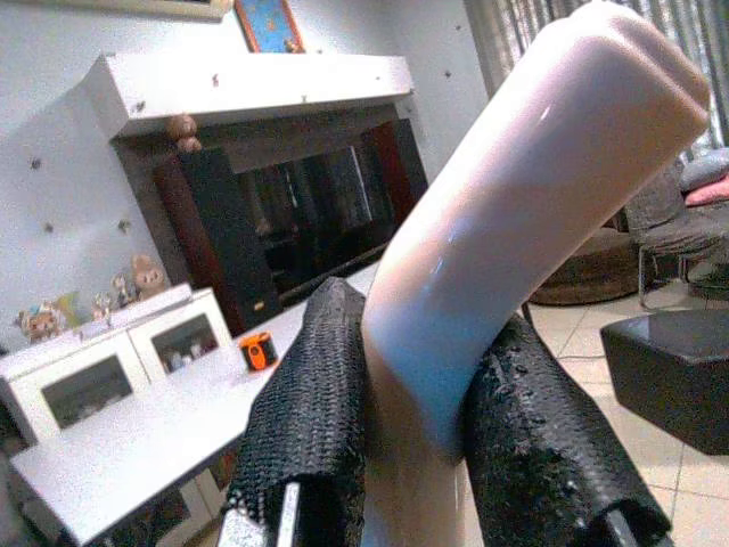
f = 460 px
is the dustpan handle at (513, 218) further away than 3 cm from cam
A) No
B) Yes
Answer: B
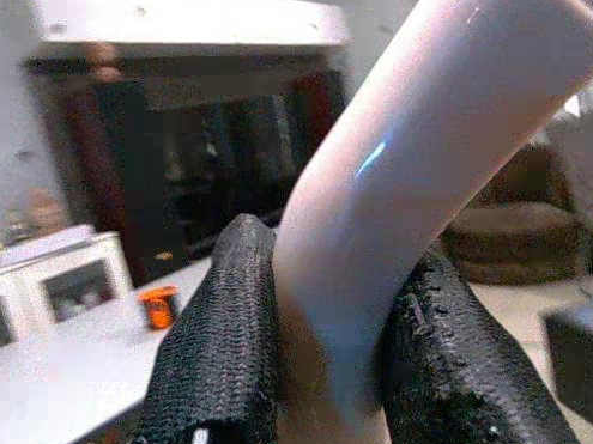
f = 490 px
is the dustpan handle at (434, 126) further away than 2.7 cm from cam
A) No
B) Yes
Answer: B
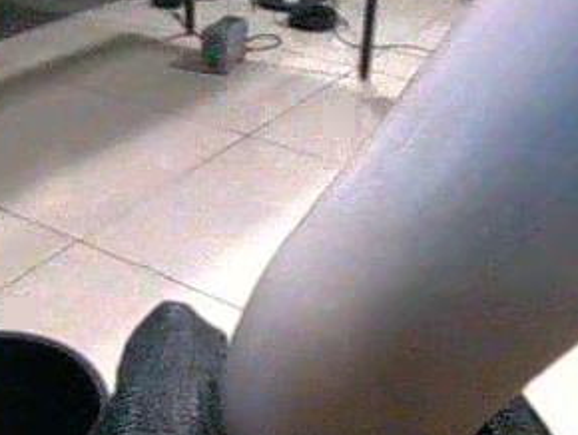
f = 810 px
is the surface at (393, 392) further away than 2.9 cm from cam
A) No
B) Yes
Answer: B
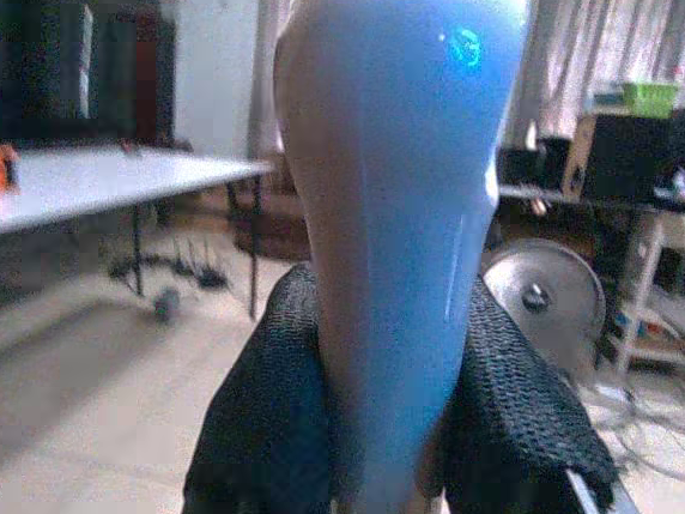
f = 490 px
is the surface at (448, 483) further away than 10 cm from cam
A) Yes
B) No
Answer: B
